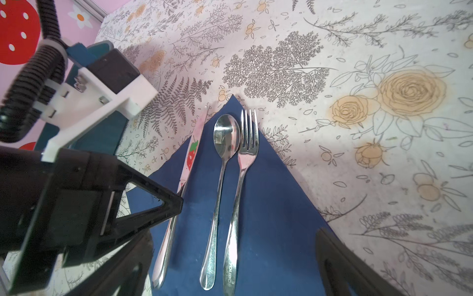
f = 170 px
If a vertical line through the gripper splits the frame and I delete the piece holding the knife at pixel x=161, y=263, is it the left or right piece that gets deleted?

left

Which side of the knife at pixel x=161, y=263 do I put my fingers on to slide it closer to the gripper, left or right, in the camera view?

left

